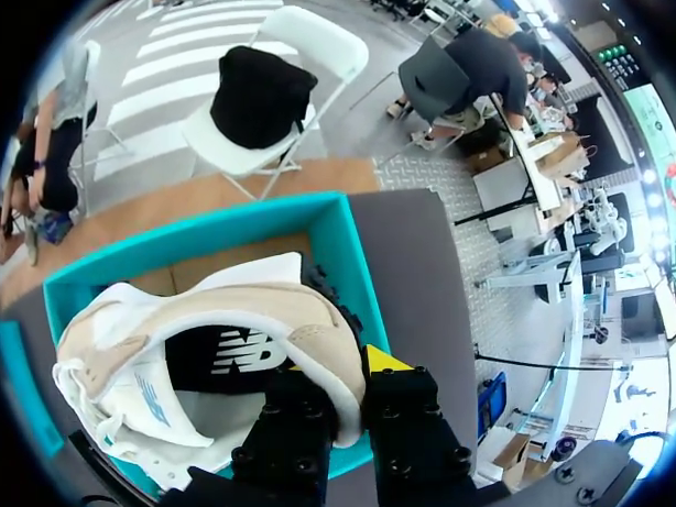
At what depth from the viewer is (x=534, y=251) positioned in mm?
2120

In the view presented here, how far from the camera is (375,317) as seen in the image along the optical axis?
217mm

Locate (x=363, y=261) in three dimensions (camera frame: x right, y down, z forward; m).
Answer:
(0.025, 0.007, 0.220)

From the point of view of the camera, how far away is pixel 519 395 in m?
1.789

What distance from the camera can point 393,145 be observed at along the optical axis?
1493 mm

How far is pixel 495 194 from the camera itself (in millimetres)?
1632

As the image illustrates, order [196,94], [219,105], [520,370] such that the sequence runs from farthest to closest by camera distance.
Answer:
[520,370], [196,94], [219,105]

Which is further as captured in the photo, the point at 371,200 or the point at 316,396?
the point at 371,200

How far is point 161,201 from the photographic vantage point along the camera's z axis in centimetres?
88.7

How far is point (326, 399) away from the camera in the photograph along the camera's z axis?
7.2cm

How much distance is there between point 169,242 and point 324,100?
1.544m

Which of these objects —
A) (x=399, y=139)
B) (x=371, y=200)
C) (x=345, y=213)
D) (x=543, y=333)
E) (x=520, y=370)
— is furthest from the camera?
(x=543, y=333)

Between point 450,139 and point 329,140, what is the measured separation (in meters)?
1.098

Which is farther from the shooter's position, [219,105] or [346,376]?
[219,105]

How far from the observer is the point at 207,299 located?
77 mm

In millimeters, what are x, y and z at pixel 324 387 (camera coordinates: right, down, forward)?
(-6, 48, 73)

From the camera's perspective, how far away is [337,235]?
0.817ft

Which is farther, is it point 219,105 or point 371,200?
point 219,105

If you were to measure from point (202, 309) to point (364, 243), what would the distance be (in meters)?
0.334

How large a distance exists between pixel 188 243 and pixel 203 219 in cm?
6.1

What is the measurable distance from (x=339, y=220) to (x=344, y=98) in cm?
160.2

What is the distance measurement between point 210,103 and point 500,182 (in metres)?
2.066

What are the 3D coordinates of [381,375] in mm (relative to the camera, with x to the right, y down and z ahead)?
(17, 48, 82)
